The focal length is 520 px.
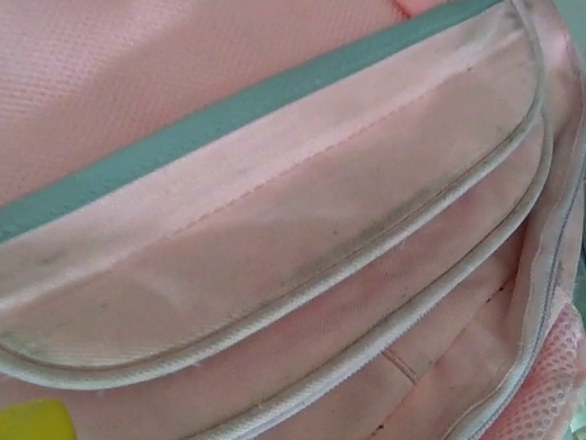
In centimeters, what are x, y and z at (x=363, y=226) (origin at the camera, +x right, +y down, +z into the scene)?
(2.1, 0.2, 15.2)

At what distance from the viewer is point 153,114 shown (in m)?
0.153

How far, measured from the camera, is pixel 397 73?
168 millimetres

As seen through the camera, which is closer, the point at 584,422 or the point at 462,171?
the point at 462,171

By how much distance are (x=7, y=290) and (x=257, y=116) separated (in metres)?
0.078

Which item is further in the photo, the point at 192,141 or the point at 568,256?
the point at 568,256

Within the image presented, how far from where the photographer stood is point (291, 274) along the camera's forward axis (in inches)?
5.67

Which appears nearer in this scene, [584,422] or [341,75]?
[341,75]

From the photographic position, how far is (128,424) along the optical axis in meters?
0.130

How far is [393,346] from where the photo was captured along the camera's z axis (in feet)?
0.534

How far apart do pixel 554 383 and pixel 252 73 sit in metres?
0.147

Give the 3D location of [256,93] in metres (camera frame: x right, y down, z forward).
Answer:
(-0.010, -0.037, 0.150)

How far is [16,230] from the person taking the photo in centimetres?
12.8

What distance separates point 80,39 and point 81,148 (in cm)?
3.4

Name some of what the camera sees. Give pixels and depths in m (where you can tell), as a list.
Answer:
- grey-green band (204, 131)
- pocket (230, 274): 0.141 m

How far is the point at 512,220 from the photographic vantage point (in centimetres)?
17.7

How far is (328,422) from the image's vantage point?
0.153m
